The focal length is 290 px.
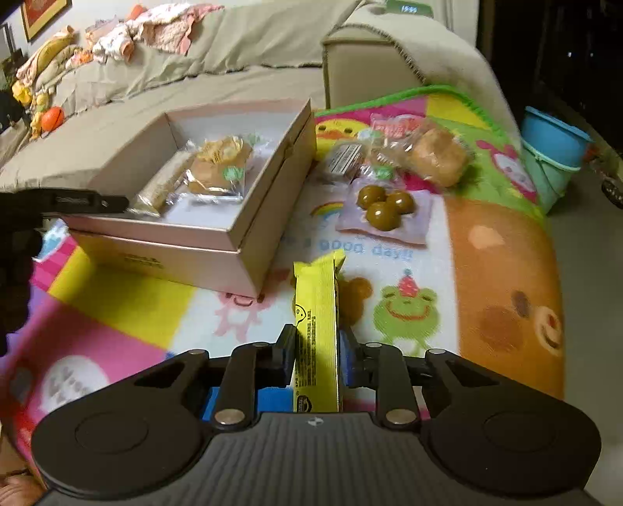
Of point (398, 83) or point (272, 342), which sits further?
point (398, 83)

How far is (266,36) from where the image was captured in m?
0.787

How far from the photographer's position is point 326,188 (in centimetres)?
27.5

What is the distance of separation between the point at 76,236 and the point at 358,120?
0.374 m

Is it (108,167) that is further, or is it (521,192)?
(521,192)

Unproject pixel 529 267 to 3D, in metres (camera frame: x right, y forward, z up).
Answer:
(0.186, 0.202, -0.006)

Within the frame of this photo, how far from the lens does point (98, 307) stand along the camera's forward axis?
0.202 meters

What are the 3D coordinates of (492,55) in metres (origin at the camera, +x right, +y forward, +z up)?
(0.454, 0.497, 0.526)

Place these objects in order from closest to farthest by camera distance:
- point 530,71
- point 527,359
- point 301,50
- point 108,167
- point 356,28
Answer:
point 527,359, point 108,167, point 356,28, point 530,71, point 301,50

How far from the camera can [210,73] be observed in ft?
2.974

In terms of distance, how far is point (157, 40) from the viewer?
0.795 metres

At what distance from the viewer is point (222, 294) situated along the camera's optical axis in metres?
0.208

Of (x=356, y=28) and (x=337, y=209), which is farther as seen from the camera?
(x=356, y=28)

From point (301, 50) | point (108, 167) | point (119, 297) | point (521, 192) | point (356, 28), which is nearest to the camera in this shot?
point (119, 297)

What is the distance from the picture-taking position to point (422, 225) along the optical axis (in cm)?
23.7

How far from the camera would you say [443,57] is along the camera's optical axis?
0.999ft

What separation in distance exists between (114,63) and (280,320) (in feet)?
4.953

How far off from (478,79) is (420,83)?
89mm

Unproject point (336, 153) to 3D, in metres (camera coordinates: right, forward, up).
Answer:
(0.023, 0.298, 0.116)

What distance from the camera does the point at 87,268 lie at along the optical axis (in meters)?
0.231

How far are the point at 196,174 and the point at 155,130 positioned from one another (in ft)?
0.383

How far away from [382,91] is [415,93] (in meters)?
0.050

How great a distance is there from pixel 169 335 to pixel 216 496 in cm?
17.9
